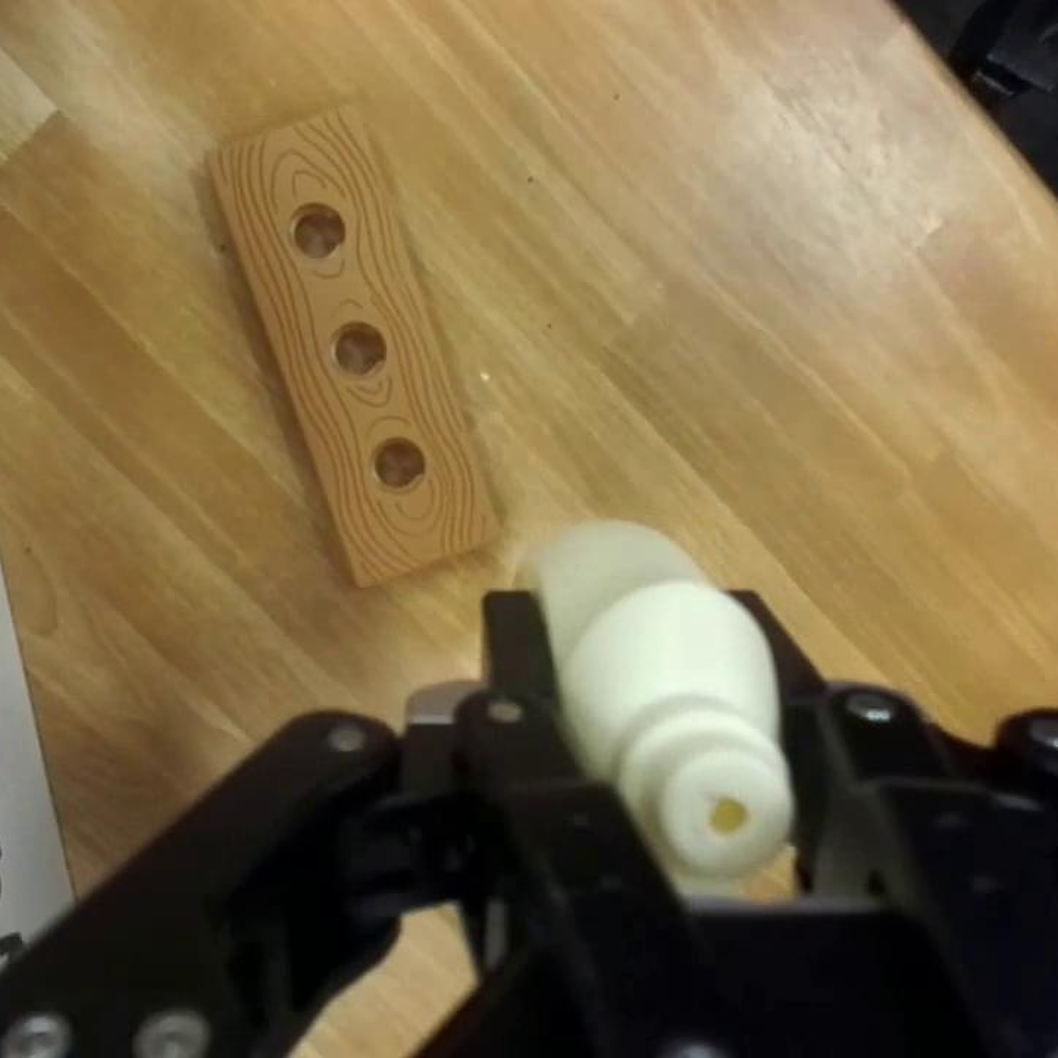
Checking: how far is the white bottle seen at 659,644 from the brown wooden block seen at 299,178? In cm, please.
=> The direct distance between the white bottle seen at 659,644 and the brown wooden block seen at 299,178 works out to 17.4 cm.
Measure the width of the brown wooden block from the image. In cm, please.
=> In reality, the brown wooden block is 3.9 cm wide.
How long do you think the brown wooden block is? In cm, please.
=> Judging from the image, the brown wooden block is about 11.3 cm long.
